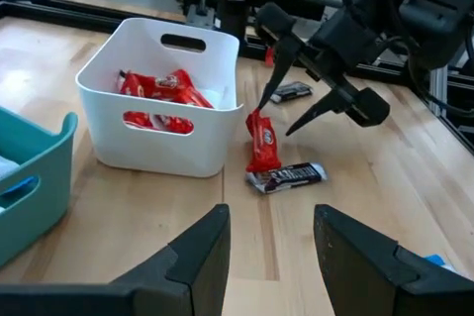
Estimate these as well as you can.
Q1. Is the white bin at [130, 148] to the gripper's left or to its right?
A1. left

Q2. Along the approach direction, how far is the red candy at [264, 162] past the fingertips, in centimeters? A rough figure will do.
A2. 21 centimeters

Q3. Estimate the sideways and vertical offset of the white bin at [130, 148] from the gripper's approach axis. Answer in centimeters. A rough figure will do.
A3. left: 11 centimeters, down: 3 centimeters

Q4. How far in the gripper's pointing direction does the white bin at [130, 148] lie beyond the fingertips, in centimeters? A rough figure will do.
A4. 17 centimeters

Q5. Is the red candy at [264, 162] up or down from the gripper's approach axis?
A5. down

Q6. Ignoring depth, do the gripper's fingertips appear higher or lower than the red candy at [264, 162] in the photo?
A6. lower

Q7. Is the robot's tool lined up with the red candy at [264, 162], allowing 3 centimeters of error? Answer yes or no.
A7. no

